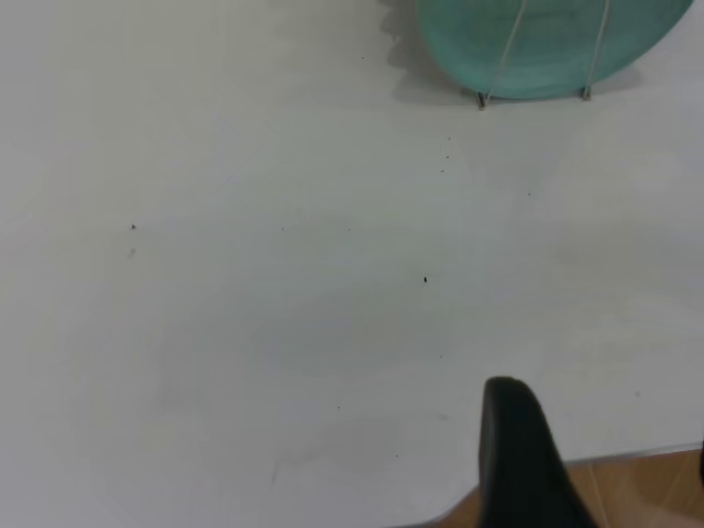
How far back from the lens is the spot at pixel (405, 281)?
Approx. 19.0 inches

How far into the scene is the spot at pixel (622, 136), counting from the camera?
Approx. 21.2 inches

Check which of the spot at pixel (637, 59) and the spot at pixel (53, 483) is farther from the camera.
The spot at pixel (637, 59)

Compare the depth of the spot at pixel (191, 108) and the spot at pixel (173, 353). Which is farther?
The spot at pixel (191, 108)

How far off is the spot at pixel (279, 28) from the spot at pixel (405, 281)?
Approx. 11.0 inches

